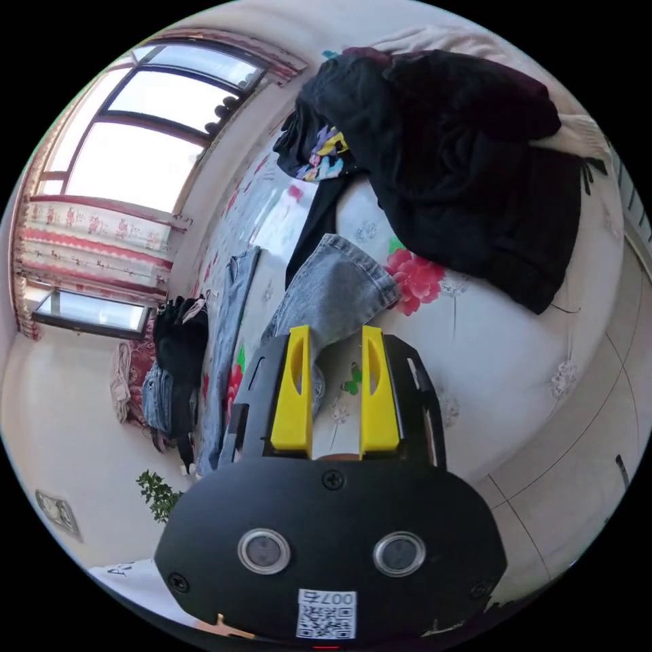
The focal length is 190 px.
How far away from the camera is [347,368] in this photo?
22.9cm

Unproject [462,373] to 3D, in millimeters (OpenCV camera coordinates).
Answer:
(120, 37, 141)

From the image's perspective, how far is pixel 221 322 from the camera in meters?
0.602

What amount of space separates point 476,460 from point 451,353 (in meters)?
0.102

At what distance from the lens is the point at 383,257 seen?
218 mm

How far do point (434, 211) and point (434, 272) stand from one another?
64 mm

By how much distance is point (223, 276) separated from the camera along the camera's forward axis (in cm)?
71.5

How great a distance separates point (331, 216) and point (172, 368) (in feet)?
2.896

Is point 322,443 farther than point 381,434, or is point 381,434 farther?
point 322,443

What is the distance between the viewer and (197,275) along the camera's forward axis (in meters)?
1.383

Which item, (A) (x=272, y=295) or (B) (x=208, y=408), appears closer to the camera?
(A) (x=272, y=295)

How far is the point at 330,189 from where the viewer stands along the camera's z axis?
0.959 ft

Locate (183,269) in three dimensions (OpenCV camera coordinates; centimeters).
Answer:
(-132.2, -56.6, 140.5)

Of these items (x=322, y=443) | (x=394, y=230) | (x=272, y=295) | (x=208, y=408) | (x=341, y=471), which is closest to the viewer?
(x=341, y=471)

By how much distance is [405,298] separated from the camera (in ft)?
0.631

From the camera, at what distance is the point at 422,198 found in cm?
15.7

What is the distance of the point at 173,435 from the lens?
69.3 centimetres

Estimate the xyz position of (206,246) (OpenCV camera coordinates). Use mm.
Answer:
(-1022, -713, 1322)

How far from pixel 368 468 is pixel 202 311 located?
99.5 centimetres

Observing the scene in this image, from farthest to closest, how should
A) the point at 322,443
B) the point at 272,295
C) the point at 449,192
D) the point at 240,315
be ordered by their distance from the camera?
the point at 240,315, the point at 272,295, the point at 322,443, the point at 449,192

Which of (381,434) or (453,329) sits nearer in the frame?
(381,434)

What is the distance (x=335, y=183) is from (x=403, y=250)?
20.5cm

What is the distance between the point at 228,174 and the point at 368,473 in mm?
1933
